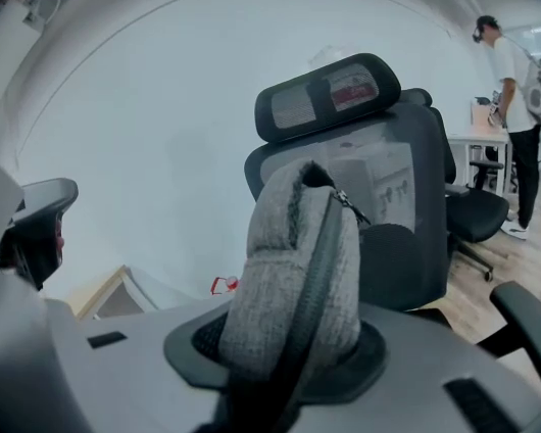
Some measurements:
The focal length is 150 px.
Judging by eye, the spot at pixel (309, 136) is 0.335 m from the camera.
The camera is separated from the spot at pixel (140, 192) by 0.629 m.
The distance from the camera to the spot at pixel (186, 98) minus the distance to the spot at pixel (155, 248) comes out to -0.177 m.
